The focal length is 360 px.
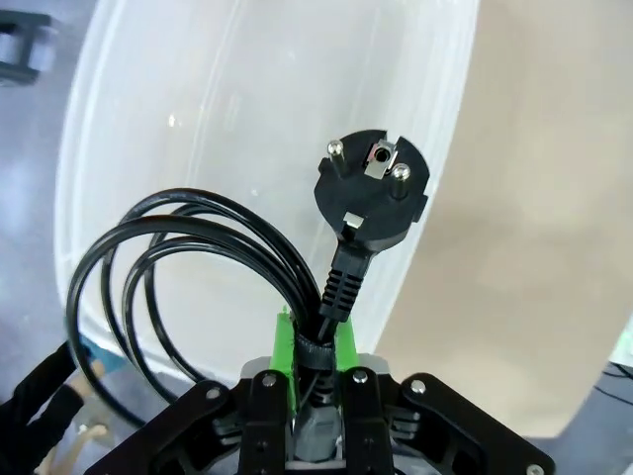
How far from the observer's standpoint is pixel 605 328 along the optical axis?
0.304 metres

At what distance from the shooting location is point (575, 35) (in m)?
0.232

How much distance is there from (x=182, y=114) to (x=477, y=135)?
0.244m

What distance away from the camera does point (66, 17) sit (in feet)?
3.436

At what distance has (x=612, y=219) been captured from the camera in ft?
0.897

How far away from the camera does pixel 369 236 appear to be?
111mm

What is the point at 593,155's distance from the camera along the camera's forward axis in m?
0.260

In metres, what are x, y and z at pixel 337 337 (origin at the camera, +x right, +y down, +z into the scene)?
(0.008, 0.034, 0.127)

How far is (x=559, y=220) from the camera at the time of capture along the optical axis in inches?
11.00

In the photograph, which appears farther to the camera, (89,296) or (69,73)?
(69,73)

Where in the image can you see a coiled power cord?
(189, 223)

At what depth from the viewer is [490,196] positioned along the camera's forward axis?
0.280m

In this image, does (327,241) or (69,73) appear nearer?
(327,241)

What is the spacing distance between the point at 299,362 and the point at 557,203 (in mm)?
280

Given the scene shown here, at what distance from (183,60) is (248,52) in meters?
0.055

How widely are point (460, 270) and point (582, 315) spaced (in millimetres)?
164

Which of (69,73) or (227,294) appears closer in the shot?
(227,294)

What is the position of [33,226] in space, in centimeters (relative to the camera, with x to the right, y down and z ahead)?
(-131.7, -8.3, 130.7)
